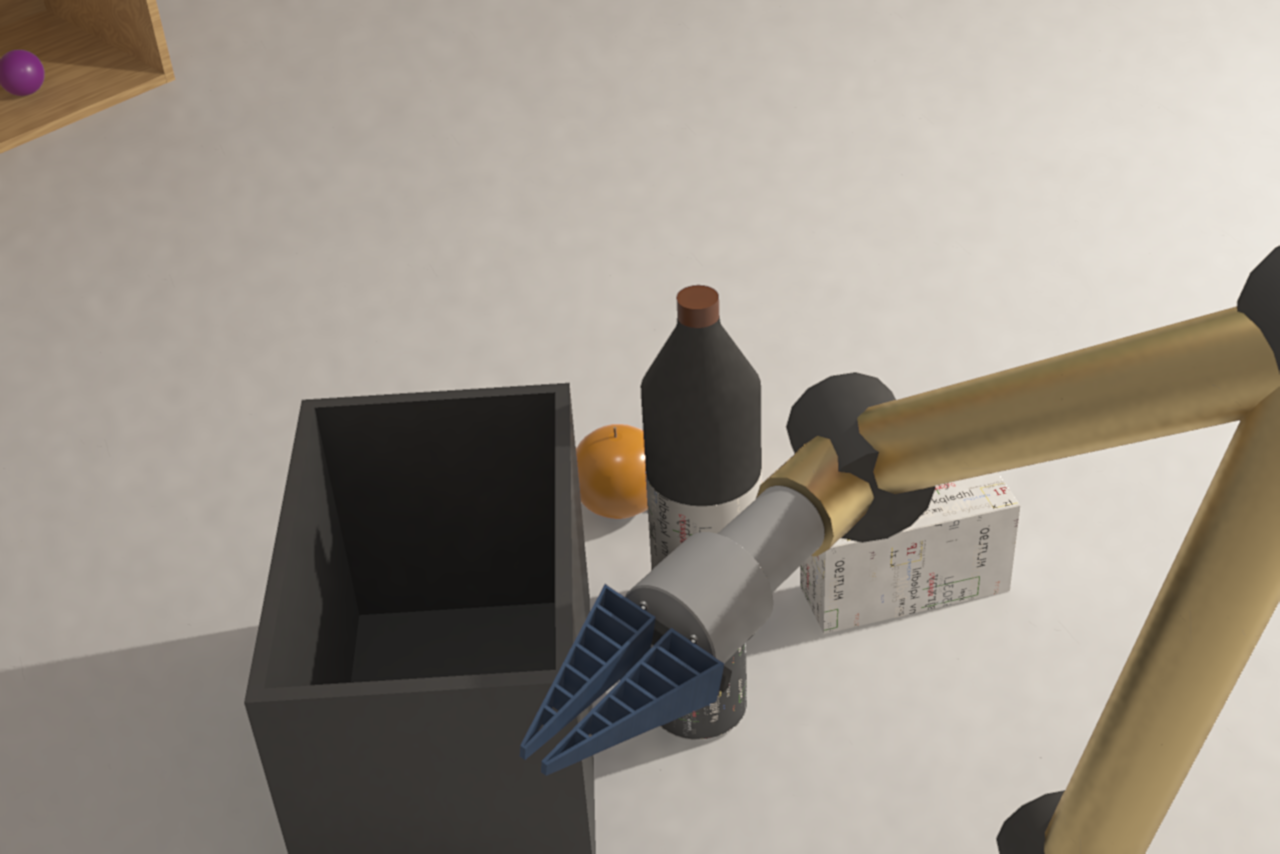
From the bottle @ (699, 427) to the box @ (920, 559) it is 24 centimeters.
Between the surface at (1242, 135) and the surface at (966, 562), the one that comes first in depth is the surface at (966, 562).
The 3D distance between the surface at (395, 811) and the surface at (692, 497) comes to 31 centimeters.
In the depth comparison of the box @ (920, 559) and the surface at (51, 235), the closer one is the box @ (920, 559).
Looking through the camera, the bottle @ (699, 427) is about 119 centimeters away.
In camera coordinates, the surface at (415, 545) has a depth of 134 centimeters.
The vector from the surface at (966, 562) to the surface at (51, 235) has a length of 111 centimeters.
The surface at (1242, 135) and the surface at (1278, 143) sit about 4 centimeters from each other.
